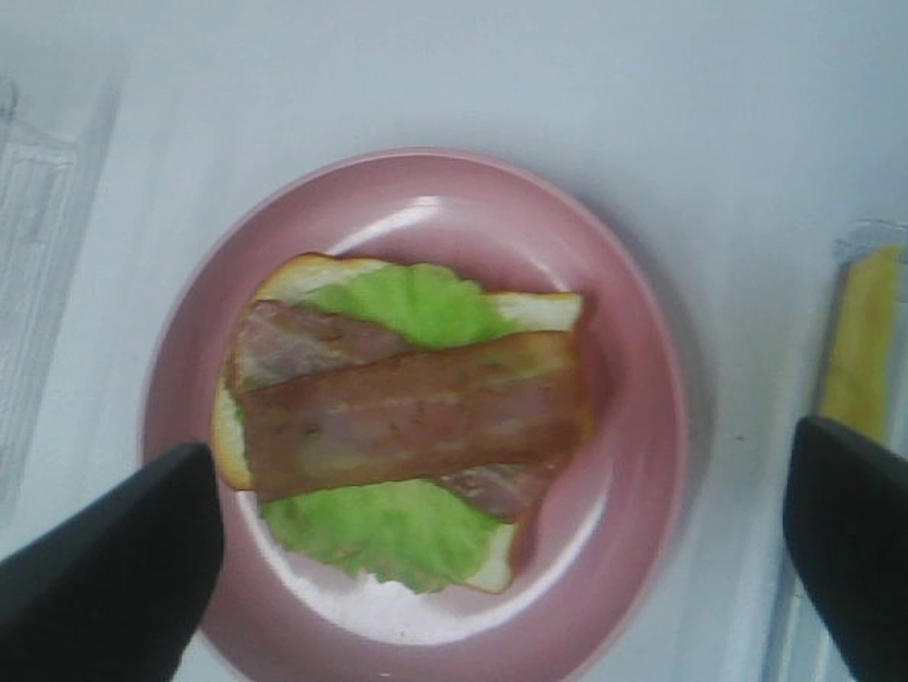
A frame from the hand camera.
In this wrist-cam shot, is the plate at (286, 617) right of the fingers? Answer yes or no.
No
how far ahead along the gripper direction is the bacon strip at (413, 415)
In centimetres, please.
Roughly 13.6 cm
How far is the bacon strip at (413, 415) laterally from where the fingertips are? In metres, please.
Left 0.024 m
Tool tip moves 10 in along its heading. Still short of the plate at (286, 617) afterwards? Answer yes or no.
No
